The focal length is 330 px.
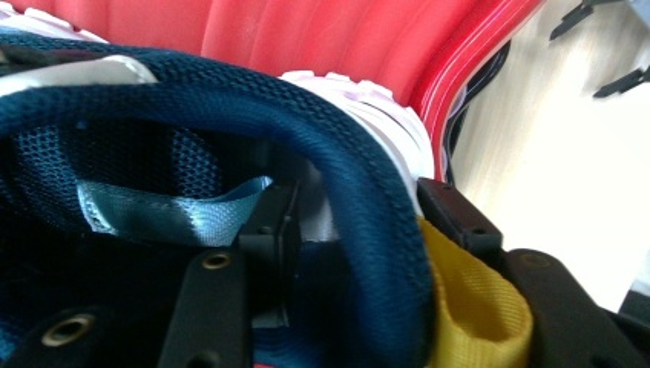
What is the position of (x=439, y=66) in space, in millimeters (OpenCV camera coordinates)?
(47, -49, 139)

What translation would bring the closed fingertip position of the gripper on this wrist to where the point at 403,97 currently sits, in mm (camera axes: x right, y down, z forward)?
(24, -45, 30)

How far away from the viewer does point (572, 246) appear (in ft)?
1.337

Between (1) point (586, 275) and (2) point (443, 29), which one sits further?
(1) point (586, 275)

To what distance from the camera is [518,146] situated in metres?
0.412

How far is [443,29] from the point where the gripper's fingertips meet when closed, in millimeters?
85

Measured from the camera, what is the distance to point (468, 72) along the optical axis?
0.456ft

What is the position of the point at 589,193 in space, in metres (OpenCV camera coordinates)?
(0.315, 0.012, 0.394)

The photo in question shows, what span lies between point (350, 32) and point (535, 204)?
0.384 metres

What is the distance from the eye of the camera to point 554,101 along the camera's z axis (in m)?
0.393

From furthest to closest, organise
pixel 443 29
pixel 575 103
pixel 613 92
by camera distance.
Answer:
pixel 575 103 → pixel 613 92 → pixel 443 29

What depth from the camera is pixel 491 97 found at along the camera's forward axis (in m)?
0.416

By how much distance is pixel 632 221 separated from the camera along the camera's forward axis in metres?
0.384

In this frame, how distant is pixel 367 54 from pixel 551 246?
404 mm

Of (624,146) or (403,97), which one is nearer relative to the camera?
(403,97)

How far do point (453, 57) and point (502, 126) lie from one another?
1.071 ft

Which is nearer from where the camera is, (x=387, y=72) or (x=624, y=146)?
(x=387, y=72)

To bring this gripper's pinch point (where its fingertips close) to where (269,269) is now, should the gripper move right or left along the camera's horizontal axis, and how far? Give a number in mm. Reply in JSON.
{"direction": "left", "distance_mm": 22}

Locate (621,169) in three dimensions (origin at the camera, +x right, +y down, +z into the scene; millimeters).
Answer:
(341, -17, 381)

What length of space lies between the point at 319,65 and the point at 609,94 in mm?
391

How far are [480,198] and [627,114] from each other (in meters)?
0.179

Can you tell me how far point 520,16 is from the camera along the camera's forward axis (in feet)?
0.424

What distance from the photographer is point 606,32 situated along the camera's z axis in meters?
0.368

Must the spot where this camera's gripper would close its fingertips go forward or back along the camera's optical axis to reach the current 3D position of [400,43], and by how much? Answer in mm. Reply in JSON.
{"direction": "forward", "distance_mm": 27}

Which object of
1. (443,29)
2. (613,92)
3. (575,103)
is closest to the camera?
(443,29)

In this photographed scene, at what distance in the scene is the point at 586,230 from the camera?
40.0 cm
